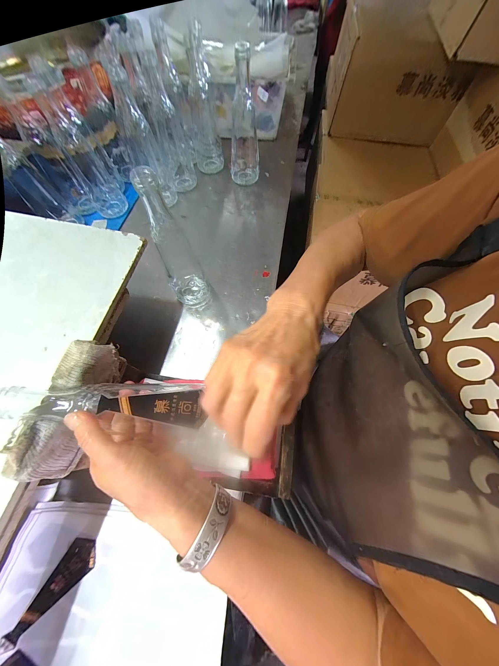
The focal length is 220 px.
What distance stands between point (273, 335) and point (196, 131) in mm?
582

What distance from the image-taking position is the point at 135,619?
0.246 meters

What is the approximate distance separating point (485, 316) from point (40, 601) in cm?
51.4

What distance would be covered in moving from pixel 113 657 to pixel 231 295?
0.469 metres

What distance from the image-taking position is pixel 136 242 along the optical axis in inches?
12.59

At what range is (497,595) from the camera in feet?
0.337

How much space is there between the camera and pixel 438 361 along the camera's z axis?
0.540ft

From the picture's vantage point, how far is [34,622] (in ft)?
0.802

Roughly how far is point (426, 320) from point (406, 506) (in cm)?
14.2

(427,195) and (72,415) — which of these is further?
(427,195)

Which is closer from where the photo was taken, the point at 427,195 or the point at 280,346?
the point at 280,346

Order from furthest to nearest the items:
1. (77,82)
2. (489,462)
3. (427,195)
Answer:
(77,82) > (427,195) > (489,462)

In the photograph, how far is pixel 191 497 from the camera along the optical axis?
184 mm

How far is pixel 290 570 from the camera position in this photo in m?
0.183

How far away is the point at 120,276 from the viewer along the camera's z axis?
29.6 cm

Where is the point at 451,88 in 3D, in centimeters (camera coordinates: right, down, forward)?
(69.4, -84.2, 76.3)

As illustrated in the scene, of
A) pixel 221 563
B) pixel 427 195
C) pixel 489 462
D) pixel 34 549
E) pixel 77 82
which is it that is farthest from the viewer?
pixel 77 82

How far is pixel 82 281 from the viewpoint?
0.964 ft

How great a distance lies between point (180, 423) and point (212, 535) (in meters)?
0.090

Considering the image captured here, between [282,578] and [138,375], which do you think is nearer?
[282,578]

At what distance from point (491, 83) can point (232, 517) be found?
1.212 meters

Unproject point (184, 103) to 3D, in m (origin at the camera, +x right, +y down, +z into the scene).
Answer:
(-0.136, -0.479, 0.464)

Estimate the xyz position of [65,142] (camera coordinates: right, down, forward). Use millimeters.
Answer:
(-311, -321, 374)
